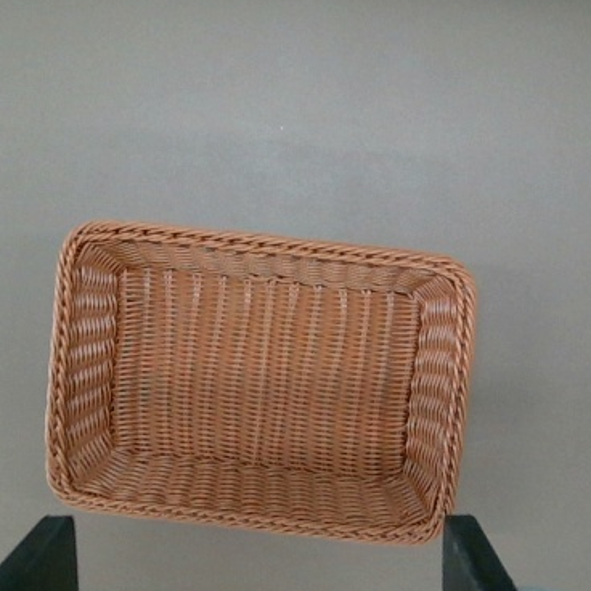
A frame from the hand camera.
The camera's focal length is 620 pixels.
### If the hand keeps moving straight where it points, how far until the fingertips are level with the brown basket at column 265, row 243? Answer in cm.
32.8

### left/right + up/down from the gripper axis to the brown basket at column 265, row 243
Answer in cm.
1.7 to the left, then 7.3 up

